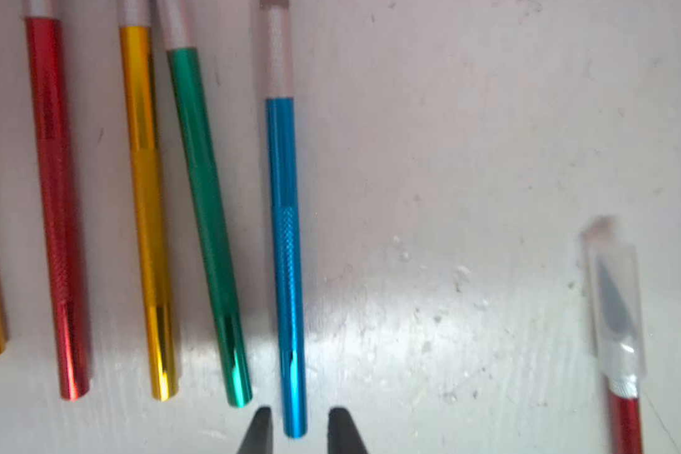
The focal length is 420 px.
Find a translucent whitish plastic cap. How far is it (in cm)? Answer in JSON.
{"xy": [612, 256], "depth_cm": 13.0}
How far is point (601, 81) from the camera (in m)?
0.119
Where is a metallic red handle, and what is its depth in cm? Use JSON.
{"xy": [49, 94], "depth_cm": 10.2}
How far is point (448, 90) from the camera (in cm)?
11.6
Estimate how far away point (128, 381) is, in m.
0.122
